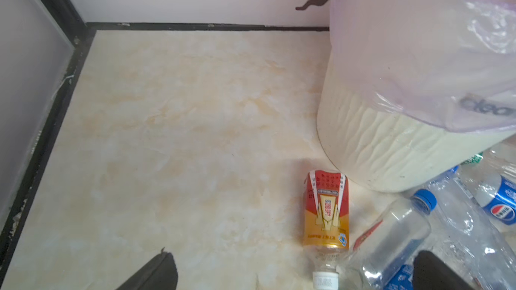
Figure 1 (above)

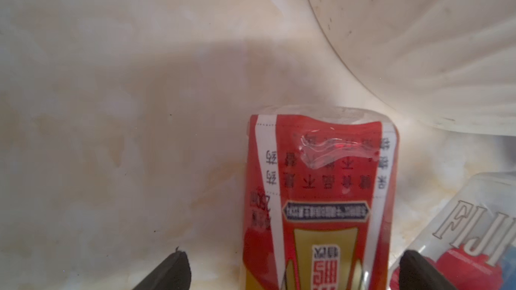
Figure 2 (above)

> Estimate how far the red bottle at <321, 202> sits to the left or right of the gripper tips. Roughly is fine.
Right by 1cm.
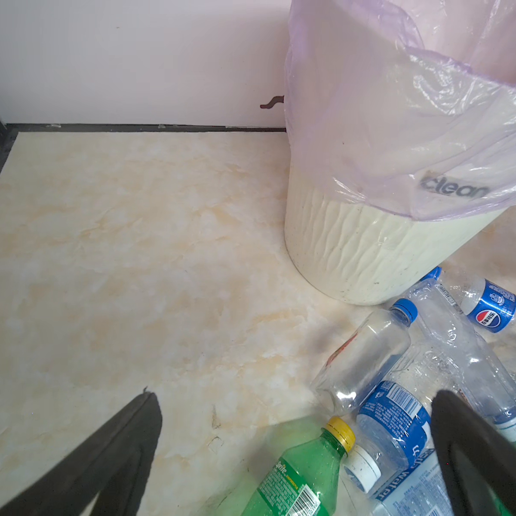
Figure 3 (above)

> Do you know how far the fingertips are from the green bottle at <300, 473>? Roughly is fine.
Roughly 20cm.
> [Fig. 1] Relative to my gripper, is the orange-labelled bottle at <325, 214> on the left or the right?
Right.
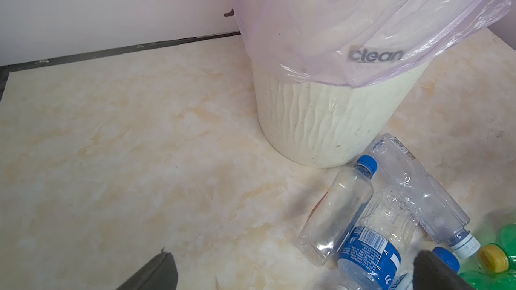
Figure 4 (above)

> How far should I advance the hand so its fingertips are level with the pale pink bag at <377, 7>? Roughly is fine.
Roughly 13cm.
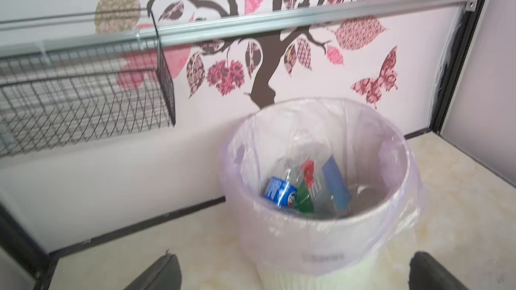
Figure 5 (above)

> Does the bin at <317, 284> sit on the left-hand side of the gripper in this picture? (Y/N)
N.
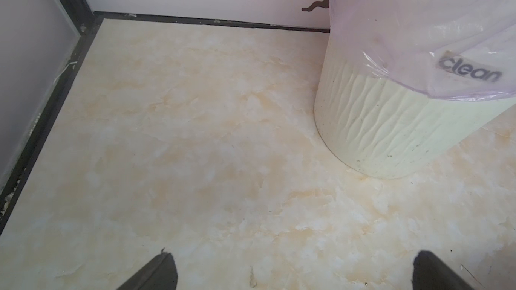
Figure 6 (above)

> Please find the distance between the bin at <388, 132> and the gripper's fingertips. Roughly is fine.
Roughly 24cm.
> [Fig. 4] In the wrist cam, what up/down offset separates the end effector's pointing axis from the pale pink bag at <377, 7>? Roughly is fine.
Up by 8cm.
